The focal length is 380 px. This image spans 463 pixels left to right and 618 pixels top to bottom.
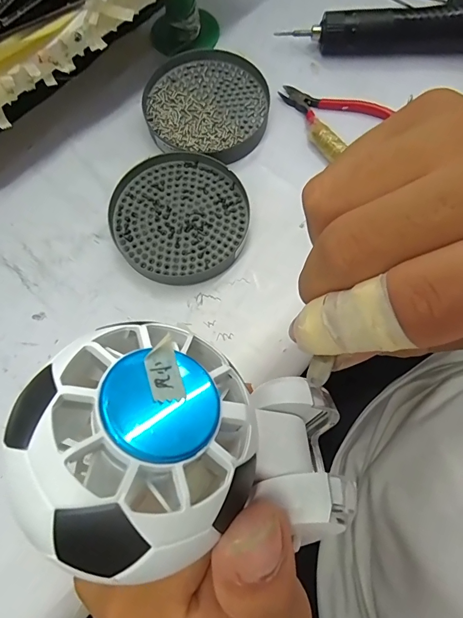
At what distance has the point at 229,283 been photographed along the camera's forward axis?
0.313m

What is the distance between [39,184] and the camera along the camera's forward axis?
336 millimetres

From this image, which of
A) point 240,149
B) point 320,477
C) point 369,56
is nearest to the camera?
point 320,477

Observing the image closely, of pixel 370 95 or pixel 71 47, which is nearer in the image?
pixel 71 47

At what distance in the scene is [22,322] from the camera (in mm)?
305

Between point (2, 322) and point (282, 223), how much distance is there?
244 millimetres

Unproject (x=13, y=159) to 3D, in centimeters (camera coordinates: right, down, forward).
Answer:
(-20.1, -13.8, 35.2)

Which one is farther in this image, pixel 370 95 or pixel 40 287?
pixel 370 95

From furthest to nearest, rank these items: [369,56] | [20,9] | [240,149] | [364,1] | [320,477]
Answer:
[364,1] → [369,56] → [240,149] → [20,9] → [320,477]

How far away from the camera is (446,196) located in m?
0.095

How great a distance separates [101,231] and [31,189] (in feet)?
0.247

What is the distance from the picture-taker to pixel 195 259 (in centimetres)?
30.8

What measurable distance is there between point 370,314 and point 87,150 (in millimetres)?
336

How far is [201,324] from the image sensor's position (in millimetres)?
302

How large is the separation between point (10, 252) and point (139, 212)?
0.374 feet

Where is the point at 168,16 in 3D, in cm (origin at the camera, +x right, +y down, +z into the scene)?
(-6.1, -28.0, 36.5)

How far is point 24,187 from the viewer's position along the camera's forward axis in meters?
0.335

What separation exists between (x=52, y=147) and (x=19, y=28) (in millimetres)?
91

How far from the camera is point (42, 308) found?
308 mm

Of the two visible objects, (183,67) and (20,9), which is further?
(183,67)

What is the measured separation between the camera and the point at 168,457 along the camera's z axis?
0.080 m

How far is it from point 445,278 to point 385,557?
275 mm

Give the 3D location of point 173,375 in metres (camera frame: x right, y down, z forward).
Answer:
(-0.014, 0.016, 0.091)
